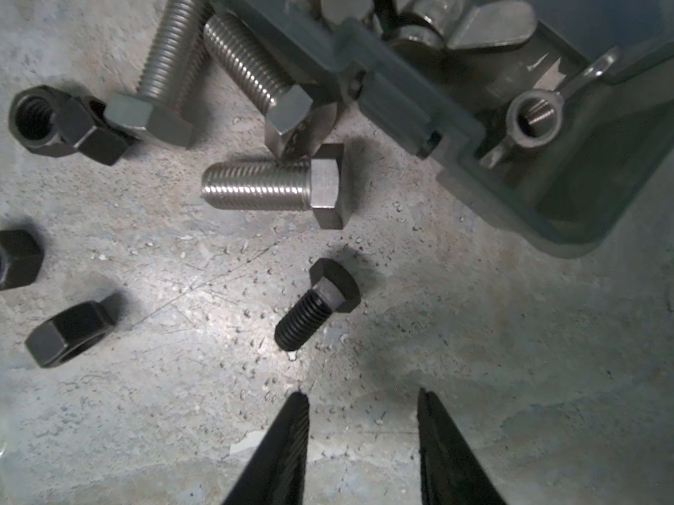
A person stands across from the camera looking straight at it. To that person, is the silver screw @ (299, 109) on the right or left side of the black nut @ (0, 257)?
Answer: Left
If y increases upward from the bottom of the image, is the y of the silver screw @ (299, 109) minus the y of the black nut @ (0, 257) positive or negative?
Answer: Positive
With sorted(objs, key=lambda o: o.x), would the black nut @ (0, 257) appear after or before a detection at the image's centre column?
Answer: Before
